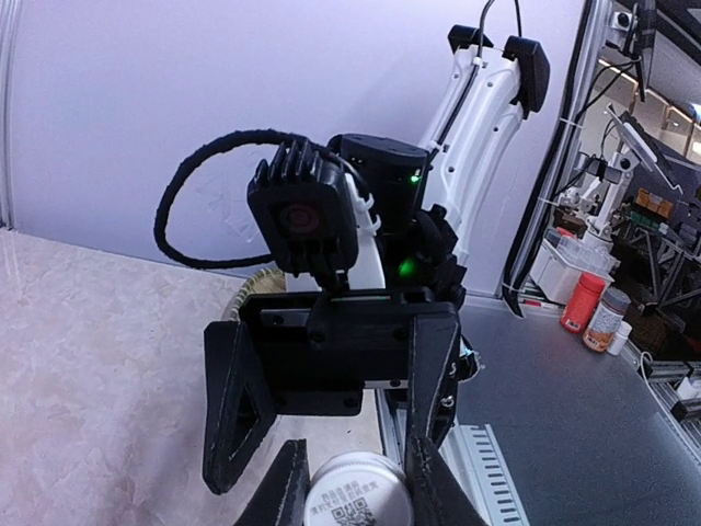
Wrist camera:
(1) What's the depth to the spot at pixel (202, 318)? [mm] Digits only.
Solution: 462
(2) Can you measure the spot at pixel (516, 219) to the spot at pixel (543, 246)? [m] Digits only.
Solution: 0.203
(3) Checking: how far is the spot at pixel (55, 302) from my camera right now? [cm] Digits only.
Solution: 39.9
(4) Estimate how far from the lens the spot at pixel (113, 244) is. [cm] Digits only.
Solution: 62.3
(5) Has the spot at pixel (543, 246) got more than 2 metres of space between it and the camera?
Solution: Nope.
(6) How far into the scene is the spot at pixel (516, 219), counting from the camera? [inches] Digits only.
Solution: 25.8
